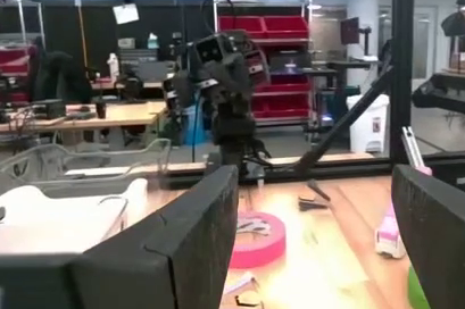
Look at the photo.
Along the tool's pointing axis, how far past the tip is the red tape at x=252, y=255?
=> Approximately 29.5 centimeters.
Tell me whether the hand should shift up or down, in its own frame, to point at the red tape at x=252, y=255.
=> Move the gripper down.
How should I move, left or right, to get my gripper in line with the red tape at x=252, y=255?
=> Left, that's it.
